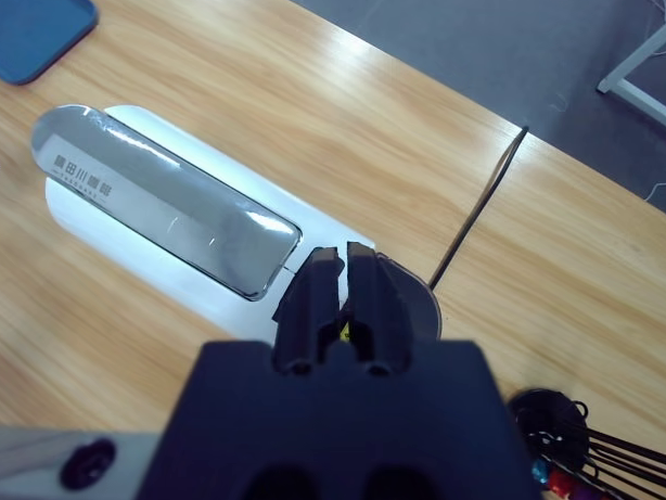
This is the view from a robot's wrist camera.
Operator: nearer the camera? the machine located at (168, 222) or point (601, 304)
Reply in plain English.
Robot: Of the two, the machine located at (168, 222) and point (601, 304), the one nearest the camera is the machine located at (168, 222).
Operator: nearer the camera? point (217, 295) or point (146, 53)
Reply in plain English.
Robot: Of the two, point (217, 295) and point (146, 53), the one nearest the camera is point (217, 295).
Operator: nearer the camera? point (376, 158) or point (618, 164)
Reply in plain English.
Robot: Of the two, point (376, 158) and point (618, 164), the one nearest the camera is point (376, 158).
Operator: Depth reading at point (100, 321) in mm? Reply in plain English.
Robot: The distance between the camera and point (100, 321) comes out to 379 mm.
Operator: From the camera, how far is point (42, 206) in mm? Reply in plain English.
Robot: Point (42, 206) is at a depth of 410 mm.
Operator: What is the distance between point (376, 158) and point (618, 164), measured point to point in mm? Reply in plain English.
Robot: From point (376, 158) to point (618, 164) it is 1431 mm.
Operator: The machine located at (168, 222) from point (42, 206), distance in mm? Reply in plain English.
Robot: Going straight from the machine located at (168, 222) to point (42, 206) covers 357 mm.
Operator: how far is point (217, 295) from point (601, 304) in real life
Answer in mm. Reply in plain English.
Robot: A string stretched from point (601, 304) to point (217, 295) would measure 469 mm.
